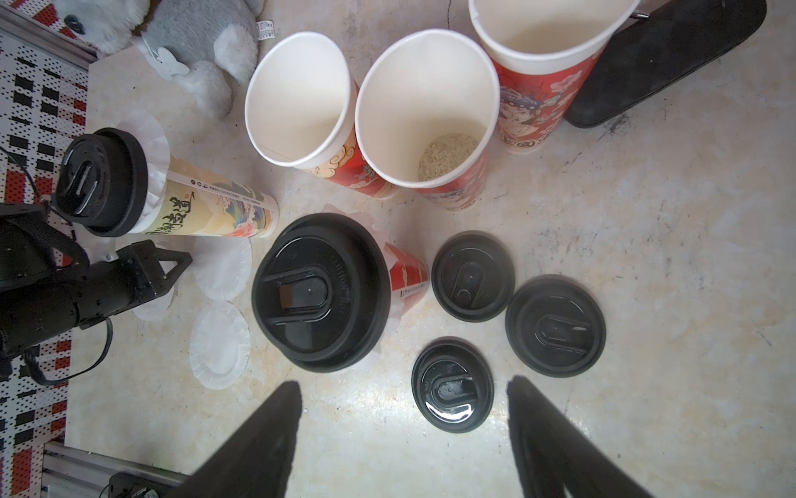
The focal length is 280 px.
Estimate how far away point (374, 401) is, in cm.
33.7
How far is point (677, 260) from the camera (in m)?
0.258
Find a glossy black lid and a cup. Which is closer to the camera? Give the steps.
Glossy black lid: at (474, 268), depth ≈ 29.7 cm
Cup: at (429, 94), depth ≈ 20.8 cm
Comparison: 20.8 < 29.7
Closer: cup
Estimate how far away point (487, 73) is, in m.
0.155
